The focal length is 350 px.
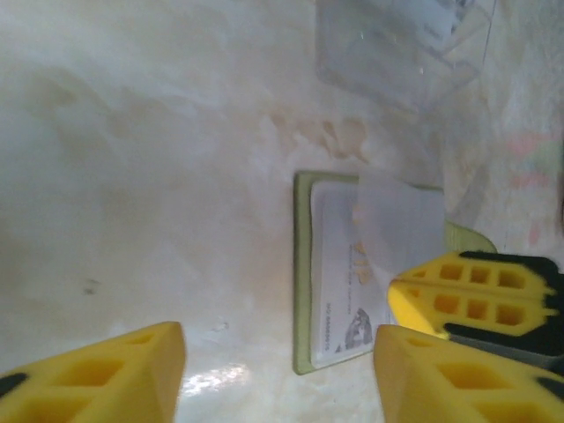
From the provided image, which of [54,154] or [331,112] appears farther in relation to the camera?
[331,112]

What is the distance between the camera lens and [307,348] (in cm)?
18.4

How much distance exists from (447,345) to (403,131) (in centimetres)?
19.7

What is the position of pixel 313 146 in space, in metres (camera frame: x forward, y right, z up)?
(0.189, 0.020, 0.037)

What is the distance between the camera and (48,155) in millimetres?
113

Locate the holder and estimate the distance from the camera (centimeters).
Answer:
(303, 264), 18.4 centimeters

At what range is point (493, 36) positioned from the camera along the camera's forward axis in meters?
0.352

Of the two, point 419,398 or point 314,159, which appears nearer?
point 419,398

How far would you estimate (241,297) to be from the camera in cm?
16.0

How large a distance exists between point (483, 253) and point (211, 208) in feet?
0.432

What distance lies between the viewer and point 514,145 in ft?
1.270

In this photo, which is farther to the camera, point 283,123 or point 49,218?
point 283,123

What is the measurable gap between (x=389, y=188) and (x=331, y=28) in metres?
0.106

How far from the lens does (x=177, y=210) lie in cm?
14.1

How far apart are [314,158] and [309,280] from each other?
0.218 feet

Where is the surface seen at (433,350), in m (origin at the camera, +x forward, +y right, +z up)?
(0.074, 0.034, -0.029)

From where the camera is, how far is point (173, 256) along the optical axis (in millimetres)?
140

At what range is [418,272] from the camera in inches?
6.79
